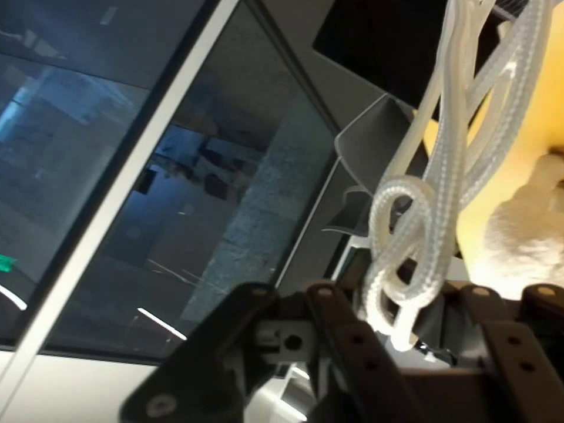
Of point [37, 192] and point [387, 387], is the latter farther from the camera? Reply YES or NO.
NO
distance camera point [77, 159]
roughly 7.9 feet
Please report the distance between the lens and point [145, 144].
roughly 7.9 feet
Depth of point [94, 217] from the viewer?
roughly 7.7 feet
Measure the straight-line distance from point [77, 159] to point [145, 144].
roughly 1.2 feet
